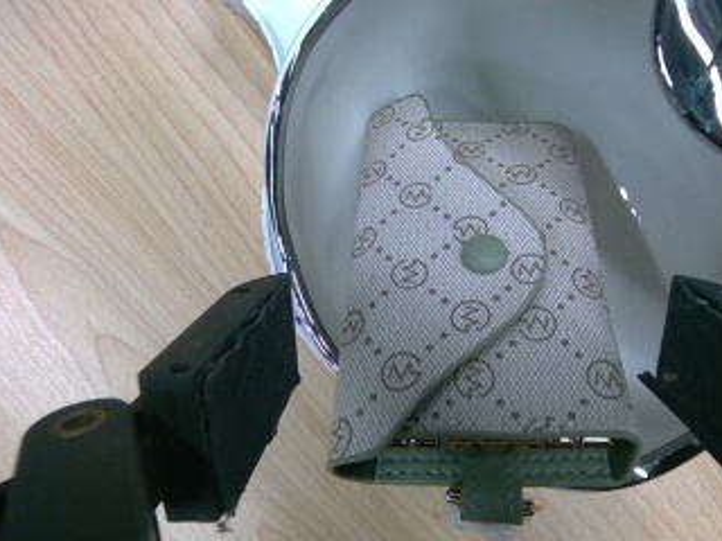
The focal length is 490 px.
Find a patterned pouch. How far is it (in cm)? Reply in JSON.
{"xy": [483, 404], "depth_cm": 9.8}
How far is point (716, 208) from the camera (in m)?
0.123
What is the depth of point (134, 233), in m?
0.189
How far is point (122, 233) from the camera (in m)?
0.189
